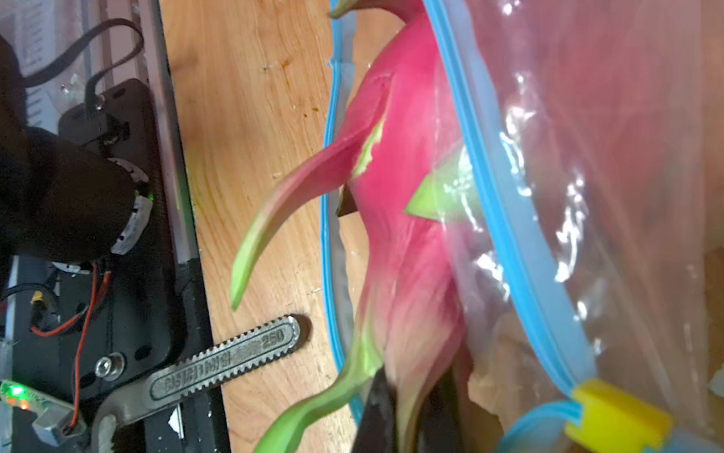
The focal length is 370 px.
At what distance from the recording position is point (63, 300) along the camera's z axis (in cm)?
26.0

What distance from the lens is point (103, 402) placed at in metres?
0.237

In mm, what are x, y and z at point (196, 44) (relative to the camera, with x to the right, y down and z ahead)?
(-133, -139, 304)

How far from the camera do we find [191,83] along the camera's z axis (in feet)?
0.964

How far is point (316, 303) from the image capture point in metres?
0.221

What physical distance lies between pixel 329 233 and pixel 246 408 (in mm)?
95

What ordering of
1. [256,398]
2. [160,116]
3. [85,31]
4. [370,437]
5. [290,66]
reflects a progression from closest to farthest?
[370,437], [256,398], [290,66], [160,116], [85,31]

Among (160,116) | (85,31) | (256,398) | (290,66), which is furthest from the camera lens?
(85,31)

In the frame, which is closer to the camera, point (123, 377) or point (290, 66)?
point (123, 377)

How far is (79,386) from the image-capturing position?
22.8cm

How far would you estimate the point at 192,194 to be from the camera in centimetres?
26.6

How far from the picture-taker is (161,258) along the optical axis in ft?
0.822

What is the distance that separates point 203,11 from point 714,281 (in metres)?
0.387

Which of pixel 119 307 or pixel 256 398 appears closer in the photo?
pixel 256 398

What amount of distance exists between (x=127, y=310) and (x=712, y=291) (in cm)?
31.5

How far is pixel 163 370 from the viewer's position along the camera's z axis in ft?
0.756

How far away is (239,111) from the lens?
0.897 feet

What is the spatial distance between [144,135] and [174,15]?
0.114m

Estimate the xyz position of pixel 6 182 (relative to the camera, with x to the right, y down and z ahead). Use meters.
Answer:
(-0.159, -0.020, 0.187)

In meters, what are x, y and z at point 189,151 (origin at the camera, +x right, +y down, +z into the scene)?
(-0.121, -0.051, 0.277)

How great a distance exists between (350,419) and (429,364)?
0.459ft

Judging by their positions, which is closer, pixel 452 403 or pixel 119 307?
pixel 452 403

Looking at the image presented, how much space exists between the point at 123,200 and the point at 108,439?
12.1 centimetres
